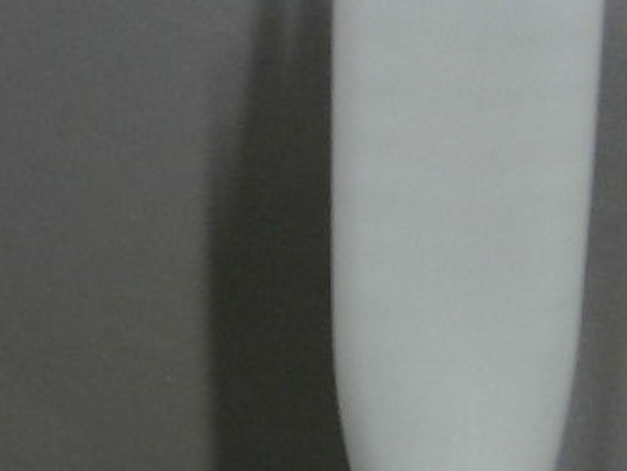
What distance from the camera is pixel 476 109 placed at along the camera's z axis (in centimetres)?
11.3

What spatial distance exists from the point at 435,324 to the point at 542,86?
3.5 centimetres

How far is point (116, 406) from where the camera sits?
0.238 meters

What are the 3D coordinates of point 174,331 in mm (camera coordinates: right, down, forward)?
(-38, 26, 236)

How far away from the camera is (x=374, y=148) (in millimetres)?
117

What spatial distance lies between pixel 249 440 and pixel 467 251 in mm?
138

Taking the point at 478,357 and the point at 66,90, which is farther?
the point at 66,90

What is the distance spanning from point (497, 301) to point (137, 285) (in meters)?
0.142

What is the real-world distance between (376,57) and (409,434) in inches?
2.03

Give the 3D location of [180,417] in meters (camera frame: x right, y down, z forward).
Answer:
(-0.036, 0.050, 0.237)

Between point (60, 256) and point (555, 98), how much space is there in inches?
6.35

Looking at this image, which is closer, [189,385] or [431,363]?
[431,363]

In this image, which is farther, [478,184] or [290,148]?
[290,148]

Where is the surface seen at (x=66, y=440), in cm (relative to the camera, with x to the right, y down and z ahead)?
(-6.8, 5.6, 24.0)

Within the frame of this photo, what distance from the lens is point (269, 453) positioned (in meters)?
0.235

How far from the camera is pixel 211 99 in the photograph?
23.2 cm

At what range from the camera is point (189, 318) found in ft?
0.773

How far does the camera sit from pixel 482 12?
112mm

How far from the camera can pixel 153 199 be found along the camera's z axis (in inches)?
9.25

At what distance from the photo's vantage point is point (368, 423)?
12.0cm

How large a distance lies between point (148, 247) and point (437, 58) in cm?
13.9
